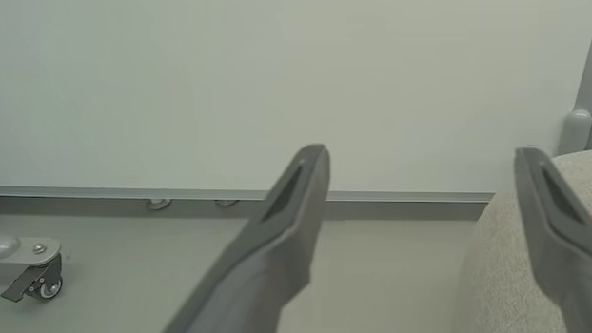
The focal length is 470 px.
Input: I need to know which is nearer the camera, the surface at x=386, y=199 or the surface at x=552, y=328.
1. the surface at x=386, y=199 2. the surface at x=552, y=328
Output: 2
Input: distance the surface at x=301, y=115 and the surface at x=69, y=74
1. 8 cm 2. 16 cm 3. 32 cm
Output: 3
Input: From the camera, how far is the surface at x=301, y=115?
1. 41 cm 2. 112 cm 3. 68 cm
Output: 3
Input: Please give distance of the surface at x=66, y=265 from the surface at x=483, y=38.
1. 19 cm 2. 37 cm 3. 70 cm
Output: 3
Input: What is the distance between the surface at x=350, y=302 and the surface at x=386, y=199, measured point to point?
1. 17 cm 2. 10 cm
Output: 1
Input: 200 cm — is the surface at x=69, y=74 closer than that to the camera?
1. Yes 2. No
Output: 1
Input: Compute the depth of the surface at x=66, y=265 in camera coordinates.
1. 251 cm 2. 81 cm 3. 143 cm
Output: 2
